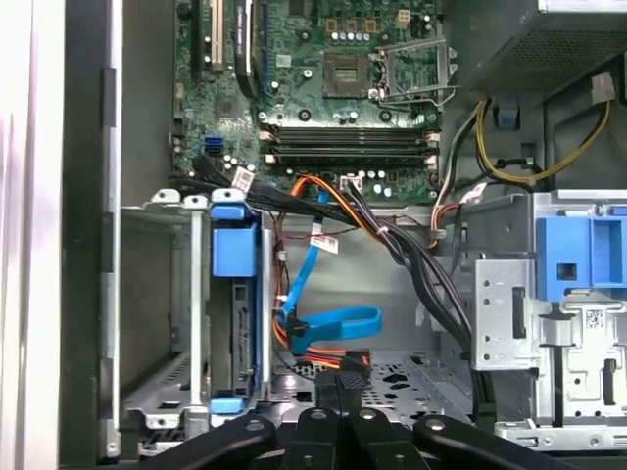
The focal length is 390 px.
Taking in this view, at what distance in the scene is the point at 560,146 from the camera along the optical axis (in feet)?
1.153

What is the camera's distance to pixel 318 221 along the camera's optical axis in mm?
313

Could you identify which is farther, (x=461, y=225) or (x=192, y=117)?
(x=192, y=117)

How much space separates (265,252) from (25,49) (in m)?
0.347

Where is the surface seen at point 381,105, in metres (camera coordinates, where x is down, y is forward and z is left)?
(-0.124, 0.359, -0.065)

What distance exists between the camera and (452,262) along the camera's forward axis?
0.310m

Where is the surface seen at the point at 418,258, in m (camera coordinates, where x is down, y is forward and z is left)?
(0.014, 0.280, -0.077)

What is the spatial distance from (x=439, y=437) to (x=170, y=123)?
33.2 cm

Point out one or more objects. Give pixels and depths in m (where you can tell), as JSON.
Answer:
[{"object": "looped blue cable", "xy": [337, 318]}, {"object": "cage", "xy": [161, 295], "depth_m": 0.333}, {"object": "disk", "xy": [235, 295], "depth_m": 0.217}]

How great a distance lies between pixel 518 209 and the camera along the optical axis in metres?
0.229

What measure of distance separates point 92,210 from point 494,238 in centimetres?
24.1

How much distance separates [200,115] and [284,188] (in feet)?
0.337

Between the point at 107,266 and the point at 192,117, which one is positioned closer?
the point at 107,266

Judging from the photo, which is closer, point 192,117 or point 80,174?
point 80,174

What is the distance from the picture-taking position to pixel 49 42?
1.223ft

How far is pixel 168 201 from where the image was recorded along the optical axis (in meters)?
0.212

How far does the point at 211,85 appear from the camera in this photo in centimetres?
35.6

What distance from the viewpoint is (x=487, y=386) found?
230mm
